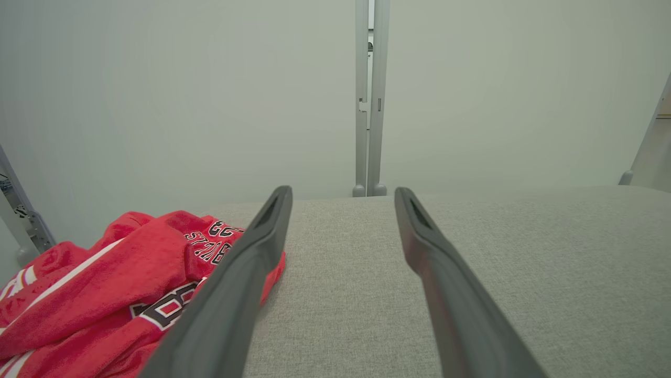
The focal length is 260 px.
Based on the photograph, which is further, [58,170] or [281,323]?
[58,170]

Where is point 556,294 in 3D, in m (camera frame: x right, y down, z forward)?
(0.231, 0.120, 0.254)

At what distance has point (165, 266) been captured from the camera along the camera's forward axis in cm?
21.0

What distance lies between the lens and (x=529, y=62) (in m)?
0.696

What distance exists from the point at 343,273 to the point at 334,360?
9.5cm

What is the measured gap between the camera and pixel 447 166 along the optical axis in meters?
0.810

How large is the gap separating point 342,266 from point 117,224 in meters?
0.239

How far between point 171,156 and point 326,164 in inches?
17.64

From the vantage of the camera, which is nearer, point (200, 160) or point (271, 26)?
point (271, 26)

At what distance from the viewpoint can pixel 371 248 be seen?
330 millimetres

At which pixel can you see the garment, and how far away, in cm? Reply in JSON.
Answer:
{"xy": [131, 262], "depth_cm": 20.4}

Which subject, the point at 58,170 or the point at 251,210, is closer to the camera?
the point at 251,210

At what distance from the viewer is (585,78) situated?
28.52 inches

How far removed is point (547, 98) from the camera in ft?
2.433

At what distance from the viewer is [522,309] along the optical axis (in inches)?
9.52

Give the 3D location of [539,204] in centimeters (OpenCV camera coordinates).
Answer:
(35.4, 4.3, 43.2)

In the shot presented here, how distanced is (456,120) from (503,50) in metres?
0.215

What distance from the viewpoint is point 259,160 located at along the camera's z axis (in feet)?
2.465
